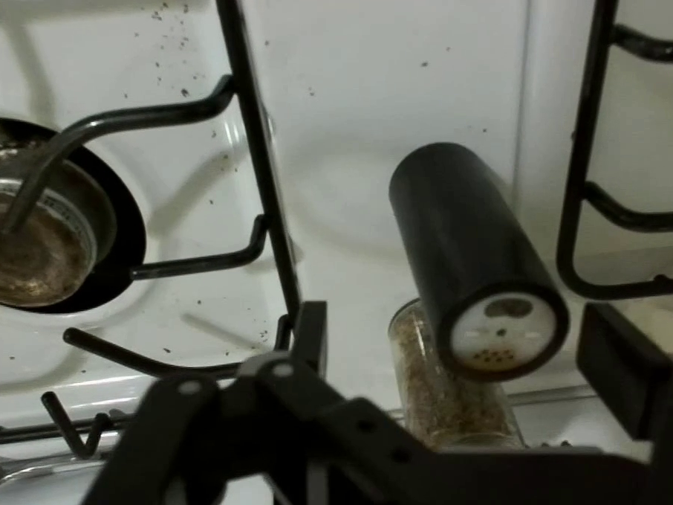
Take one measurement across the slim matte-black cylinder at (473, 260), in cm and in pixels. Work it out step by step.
True span ≈ 3.9 cm
Edges: (414, 280), (530, 242)
Apparent span = √((530 − 414)² + (280 − 242)²) = 122 px
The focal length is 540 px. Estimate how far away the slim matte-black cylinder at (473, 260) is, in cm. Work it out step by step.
Distance from the camera = focal length × true span ÷ apparent span = 540 × 3.9 ÷ 122 = 17.3 cm
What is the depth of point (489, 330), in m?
0.162
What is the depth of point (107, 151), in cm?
23.2
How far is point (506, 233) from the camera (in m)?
0.172
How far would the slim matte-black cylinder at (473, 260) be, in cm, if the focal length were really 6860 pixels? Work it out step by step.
Distance from the camera = focal length × true span ÷ apparent span = 6860 × 3.9 ÷ 122 = 219.3 cm
